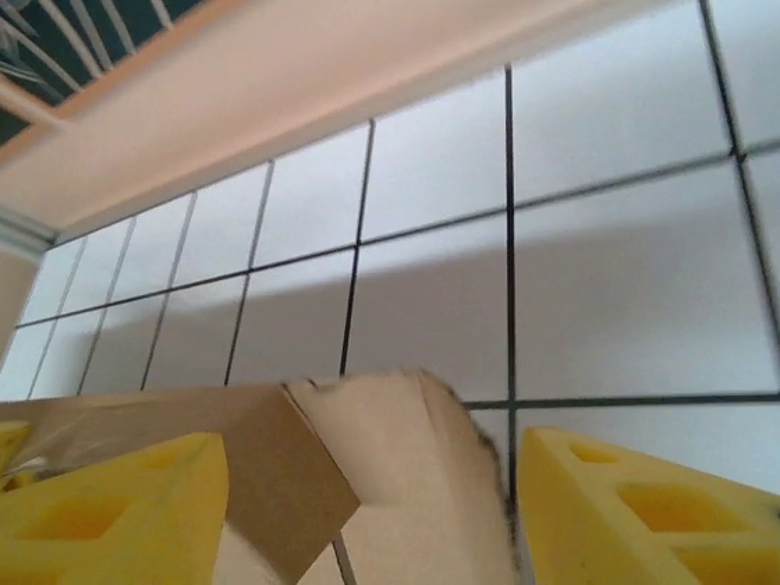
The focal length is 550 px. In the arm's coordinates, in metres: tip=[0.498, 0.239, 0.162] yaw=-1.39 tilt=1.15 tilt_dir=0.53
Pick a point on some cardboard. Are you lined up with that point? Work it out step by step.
Cardboard: pixel (367, 479)
Spot straight below the gripper: (634, 529)
Offset right in the picture ≈ -0.070 m
Offset up in the picture ≈ 0.017 m
Picture right, in the arm's axes = (cos(yaw), sin(yaw)) = (cos(-1.39), sin(-1.39)) = (0.180, -0.984)
Picture up, in the arm's axes = (-sin(yaw), cos(yaw)) = (0.984, 0.180)
Move = offset right · picture right + offset up · picture up = -0.070 · (0.180, -0.984) + 0.017 · (0.984, 0.180) = (0.004, 0.072) m
Target = tip + move = (0.498, 0.239) + (0.004, 0.072) = (0.502, 0.311) m
Distance to move = √(0.004² + 0.072²) = 0.072 m
Lined up (within 0.02 m)? 0.072 ≥ 0.02, so no
